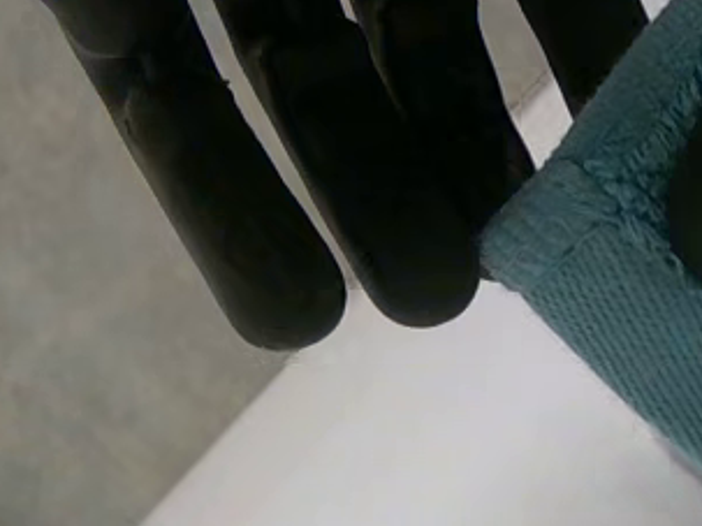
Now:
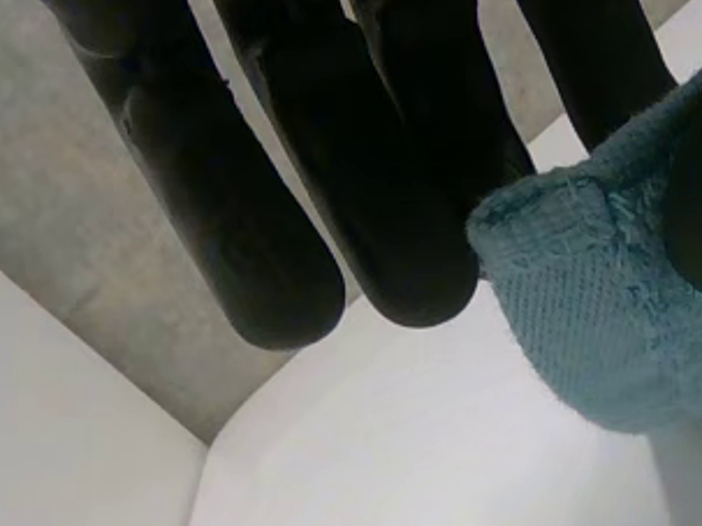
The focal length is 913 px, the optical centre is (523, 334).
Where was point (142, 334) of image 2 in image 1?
[0, 483]
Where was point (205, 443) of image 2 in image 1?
out of view
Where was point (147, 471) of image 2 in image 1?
out of view
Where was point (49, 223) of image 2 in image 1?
out of view
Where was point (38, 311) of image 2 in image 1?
out of view
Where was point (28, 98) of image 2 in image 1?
out of view
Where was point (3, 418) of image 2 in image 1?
out of view
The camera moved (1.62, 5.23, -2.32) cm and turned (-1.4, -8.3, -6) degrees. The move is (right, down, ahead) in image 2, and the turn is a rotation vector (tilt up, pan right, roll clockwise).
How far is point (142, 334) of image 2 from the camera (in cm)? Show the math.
Same point in image 1: (0, 483)
Lens distortion: small
Corrected for the turn = (0, 483) rotated by (1.4, 8.3, 6) degrees = (154, 406)
Shift in y = 406 - 334 = 72 px
Pixels from centre = 406 - 334 = 72 px
Depth = (focal length * move down - pixels from centre * move ahead) / shift = (913 * 5.23 - 72 * (-2.32)) / 72 = (4774.99 - (-167.04)) / 72 = 4942.03 / 72 = 68.6 cm
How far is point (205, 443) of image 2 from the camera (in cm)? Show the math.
Same point in image 1: out of view, so can't triangulate
Depth by eye ~ 71.7 cm
